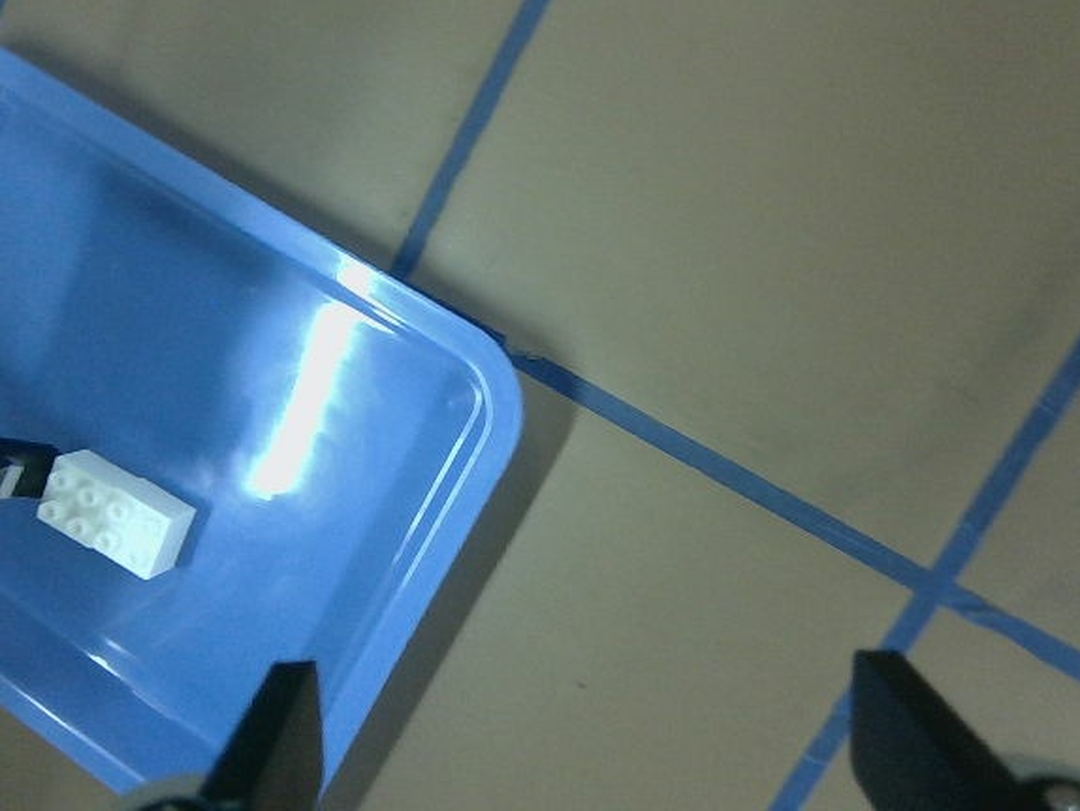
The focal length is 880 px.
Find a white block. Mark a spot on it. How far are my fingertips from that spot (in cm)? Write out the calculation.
Where the fingertips would meet: pixel (579, 674), depth ≈ 16.0 cm
White block: pixel (111, 510), depth ≈ 38.8 cm
Forward = object depth - fingertip depth = 38.8 - 16.0 = 22.8 cm
Right of the fingertips ≈ -19.1 cm
Down from the fingertips ≈ 1.0 cm
Straight-line distance = sqrt(forward^2 + right^2 + down^2) = sqrt(22.8^2 + (-19.1)^2 + 1.0^2) = 29.8 cm
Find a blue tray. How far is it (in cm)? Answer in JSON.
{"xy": [117, 303], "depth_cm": 40.4}
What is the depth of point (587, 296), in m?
0.35
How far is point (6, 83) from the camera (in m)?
0.38
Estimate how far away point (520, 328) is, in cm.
35.9
